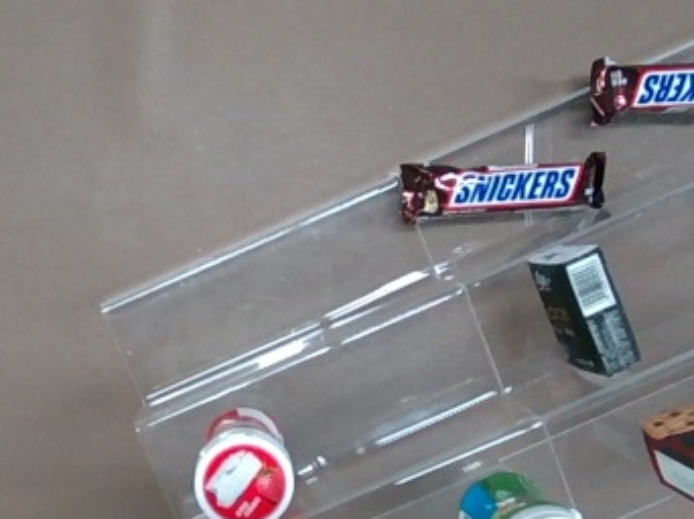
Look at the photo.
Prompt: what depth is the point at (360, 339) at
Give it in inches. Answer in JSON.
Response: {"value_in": 22.9}

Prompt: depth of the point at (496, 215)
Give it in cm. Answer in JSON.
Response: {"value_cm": 58.2}

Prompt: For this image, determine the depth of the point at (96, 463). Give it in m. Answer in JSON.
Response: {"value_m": 0.565}

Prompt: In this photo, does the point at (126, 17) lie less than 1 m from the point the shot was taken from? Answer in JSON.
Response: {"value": true}

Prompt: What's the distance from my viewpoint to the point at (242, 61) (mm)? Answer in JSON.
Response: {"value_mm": 576}

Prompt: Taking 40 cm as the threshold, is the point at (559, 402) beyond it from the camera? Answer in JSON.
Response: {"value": true}

